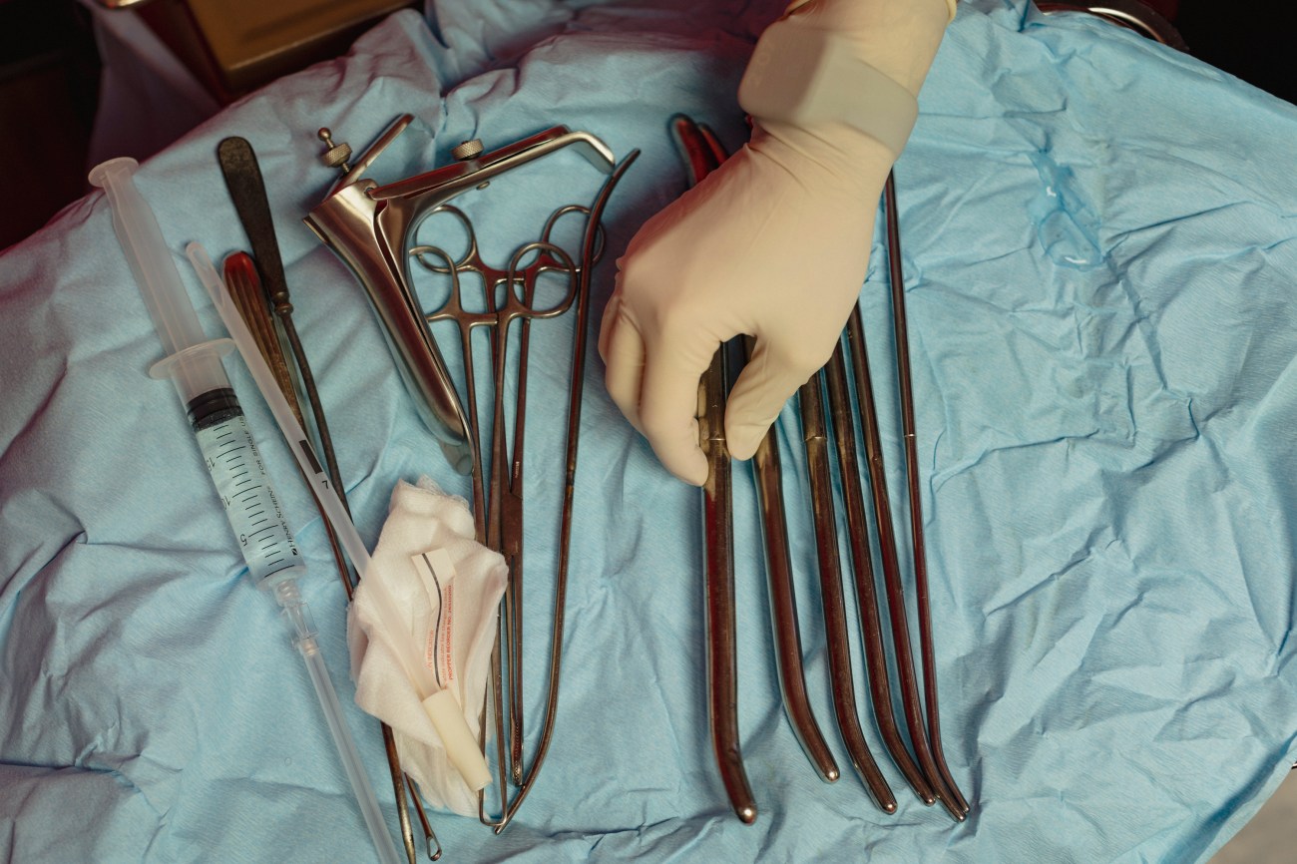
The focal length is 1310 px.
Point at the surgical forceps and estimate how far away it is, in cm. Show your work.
Position in the image: (500, 324)
Edges: (457, 208), (515, 780)
Size in pixels = √((515 - 457)² + (780 - 208)²) = 575 px
Physical size ≈ 24.5 cm
Depth = focal length × physical size / size in pixels = 1310 × 24.5 / 575 = 55.8 cm
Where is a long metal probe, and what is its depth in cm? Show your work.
Position in the image: (279, 298)
Edges: (237, 138), (414, 859)
Size in pixels = √((414 - 237)² + (859 - 138)²) = 742 px
Physical size ≈ 31.7 cm
Depth = focal length × physical size / size in pixels = 1310 × 31.7 / 742 = 56.0 cm
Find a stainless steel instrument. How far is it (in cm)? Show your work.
Position in the image: (389, 241)
Edges: (410, 117), (446, 459)
Size in pixels = √((446 - 410)² + (459 - 117)²) = 344 px
Physical size ≈ 14.2 cm
Depth = focal length × physical size / size in pixels = 1310 × 14.2 / 344 = 54.1 cm
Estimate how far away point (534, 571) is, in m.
0.534
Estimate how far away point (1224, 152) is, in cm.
60.4
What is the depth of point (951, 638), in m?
0.525
